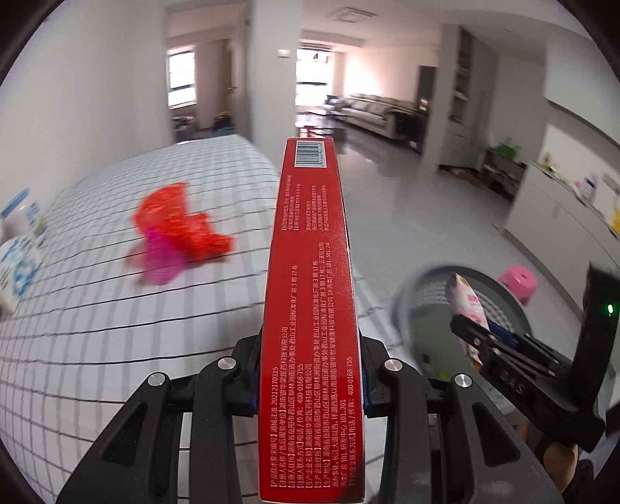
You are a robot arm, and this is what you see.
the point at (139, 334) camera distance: 21 cm
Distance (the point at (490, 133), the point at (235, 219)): 422 cm
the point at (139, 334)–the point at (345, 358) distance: 25 cm
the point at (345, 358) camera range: 8 cm
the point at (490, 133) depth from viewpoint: 259 cm
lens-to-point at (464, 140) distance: 275 cm
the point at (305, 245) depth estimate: 11 cm
